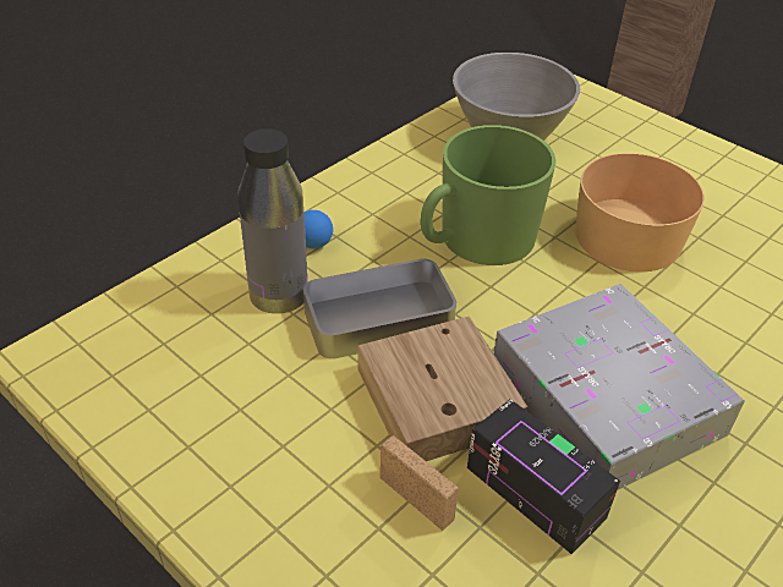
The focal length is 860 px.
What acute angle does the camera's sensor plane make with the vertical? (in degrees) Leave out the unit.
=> 43
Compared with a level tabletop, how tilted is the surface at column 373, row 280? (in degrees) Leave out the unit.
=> 90
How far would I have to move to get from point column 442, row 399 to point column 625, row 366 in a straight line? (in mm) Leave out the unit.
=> 128
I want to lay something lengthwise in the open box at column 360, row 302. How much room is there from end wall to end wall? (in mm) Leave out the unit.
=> 104
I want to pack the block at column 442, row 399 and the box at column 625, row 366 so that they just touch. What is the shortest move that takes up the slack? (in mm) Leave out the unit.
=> 6
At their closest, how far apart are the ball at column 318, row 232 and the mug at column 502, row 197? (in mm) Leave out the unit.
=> 76
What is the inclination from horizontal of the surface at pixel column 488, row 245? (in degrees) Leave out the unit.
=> 86
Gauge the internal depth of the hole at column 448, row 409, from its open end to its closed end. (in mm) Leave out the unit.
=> 9
